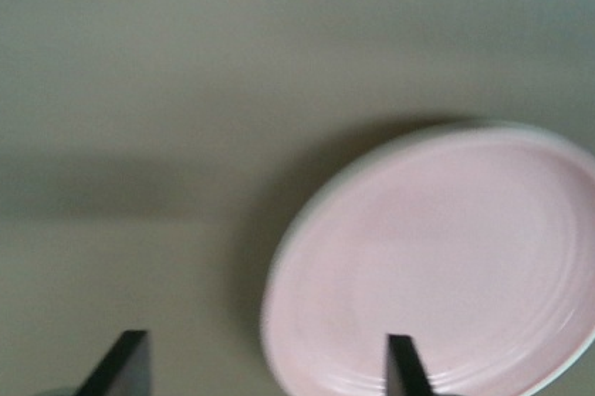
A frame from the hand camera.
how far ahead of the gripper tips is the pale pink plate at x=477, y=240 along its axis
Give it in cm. 13.2 centimeters.
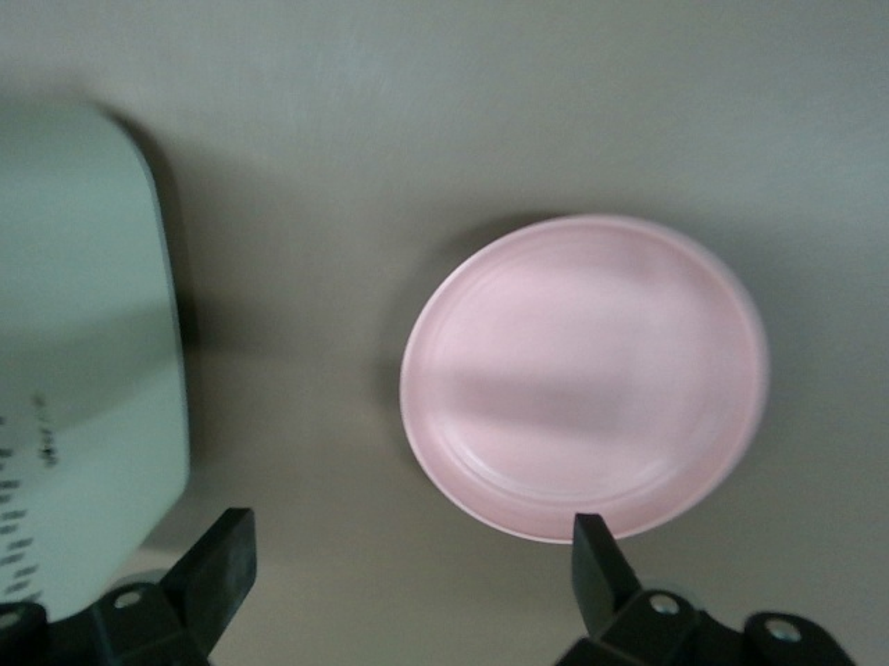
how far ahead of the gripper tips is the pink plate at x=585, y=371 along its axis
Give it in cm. 15.5 centimeters.
